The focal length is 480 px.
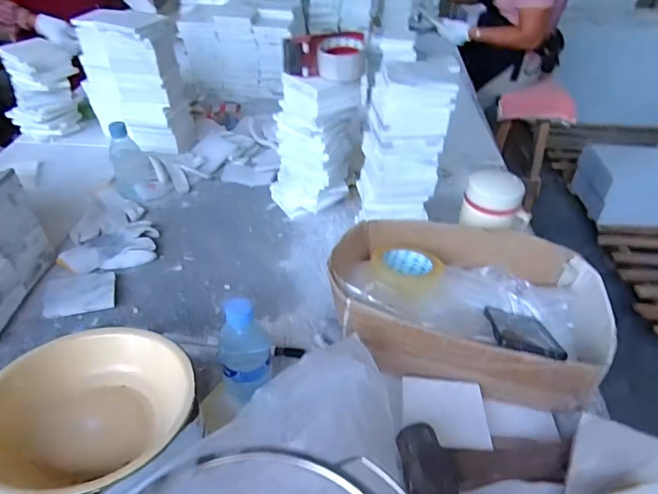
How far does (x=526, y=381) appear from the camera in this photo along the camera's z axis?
613mm

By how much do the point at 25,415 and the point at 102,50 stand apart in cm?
78.7

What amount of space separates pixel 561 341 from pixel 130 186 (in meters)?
0.827

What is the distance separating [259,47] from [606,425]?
45.61 inches

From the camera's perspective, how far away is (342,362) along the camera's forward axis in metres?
0.548

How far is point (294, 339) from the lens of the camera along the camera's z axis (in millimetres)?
720

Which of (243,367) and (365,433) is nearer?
(365,433)

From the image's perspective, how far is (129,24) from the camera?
35.93 inches

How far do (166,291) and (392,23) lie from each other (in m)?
1.314

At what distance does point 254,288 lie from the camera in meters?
0.804

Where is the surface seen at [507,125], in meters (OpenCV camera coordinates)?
(0.760, -0.517, 2.062)

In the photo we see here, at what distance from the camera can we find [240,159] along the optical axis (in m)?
1.099

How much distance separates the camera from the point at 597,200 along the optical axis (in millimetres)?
2049

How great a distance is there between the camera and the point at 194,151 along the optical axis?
107.4 cm

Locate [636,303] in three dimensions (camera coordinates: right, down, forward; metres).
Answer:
(1.140, 0.211, 1.797)

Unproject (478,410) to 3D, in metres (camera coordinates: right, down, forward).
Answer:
(0.183, 0.200, 0.594)

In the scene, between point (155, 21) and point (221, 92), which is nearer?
point (155, 21)

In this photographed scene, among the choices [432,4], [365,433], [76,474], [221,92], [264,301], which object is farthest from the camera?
[432,4]

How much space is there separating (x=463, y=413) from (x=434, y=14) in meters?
1.630

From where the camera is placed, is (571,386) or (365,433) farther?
(571,386)

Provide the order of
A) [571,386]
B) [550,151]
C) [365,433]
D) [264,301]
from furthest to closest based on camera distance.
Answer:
[550,151] > [264,301] > [571,386] > [365,433]

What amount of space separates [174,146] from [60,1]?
2.320 ft

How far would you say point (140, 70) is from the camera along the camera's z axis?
946 mm
